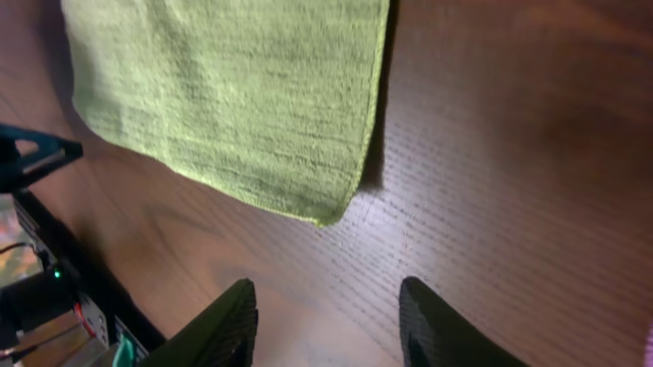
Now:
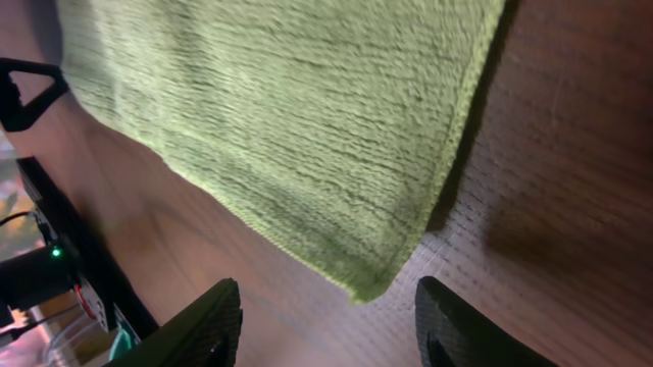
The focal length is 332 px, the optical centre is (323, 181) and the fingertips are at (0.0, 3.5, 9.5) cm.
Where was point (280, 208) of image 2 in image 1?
[264, 183]
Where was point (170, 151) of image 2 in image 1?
[174, 155]
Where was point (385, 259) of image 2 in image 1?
[338, 199]
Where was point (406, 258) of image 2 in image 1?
[351, 195]
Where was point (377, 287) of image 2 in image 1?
[333, 217]
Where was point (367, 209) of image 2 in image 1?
[325, 170]
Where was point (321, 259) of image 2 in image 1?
[295, 209]
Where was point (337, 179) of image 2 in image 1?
[303, 154]
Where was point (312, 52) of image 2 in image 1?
[279, 66]
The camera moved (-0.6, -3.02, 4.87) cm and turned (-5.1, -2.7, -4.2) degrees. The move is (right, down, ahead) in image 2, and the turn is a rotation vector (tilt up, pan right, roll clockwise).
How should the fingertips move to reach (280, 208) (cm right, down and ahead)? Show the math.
In image 1: (264, 183)
Lens distortion: small
With the camera's turn undone = (264, 183) rotated by (5.1, 2.7, 4.2) degrees = (281, 150)
Parallax in y = 150 - 208 = -58 px
Pixels from centre = 150 - 181 = -31 px
Depth = (focal length * move down - pixels from centre * move ahead) / parallax = (332 * (-3.02) - (-31) * 4.87) / (-58) = (-1002.64 - (-150.97)) / (-58) = -851.67 / (-58) = 14.7 cm
Right of the camera = (x - centre x) * depth / focal length = (280 - 323) * 14.7 / 332 = -1.9 cm
Down from the camera = (y - centre y) * depth / focal length = (208 - 181) * 14.7 / 332 = 1.2 cm
From the fingertips = (right, down, depth) - fingertips = (-1.9, 1.2, 14.7) - (0.0, 3.5, 9.5) = (-1.9, -2.3, 5.2) cm
Would the fingertips close on that exact spot? no
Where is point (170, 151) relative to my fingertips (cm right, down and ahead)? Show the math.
In image 1: (174, 155)
Lens distortion: small
With the camera's turn undone = (174, 155) rotated by (5.1, 2.7, 4.2) degrees = (194, 116)
Parallax in y = 116 - 151 = -35 px
Pixels from centre = 116 - 181 = -65 px
Depth = (focal length * move down - pixels from centre * move ahead) / parallax = (332 * (-3.02) - (-65) * 4.87) / (-35) = (-1002.64 - (-316.55)) / (-35) = -686.09 / (-35) = 19.6 cm
Right of the camera = (x - centre x) * depth / focal length = (170 - 323) * 19.6 / 332 = -9.0 cm
Down from the camera = (y - centre y) * depth / focal length = (151 - 181) * 19.6 / 332 = -1.8 cm
From the fingertips = (right, down, depth) - fingertips = (-9.0, -1.8, 19.6) - (0.0, 3.5, 9.5) = (-9.0, -5.3, 10.1) cm
Would the fingertips close on that exact spot? no
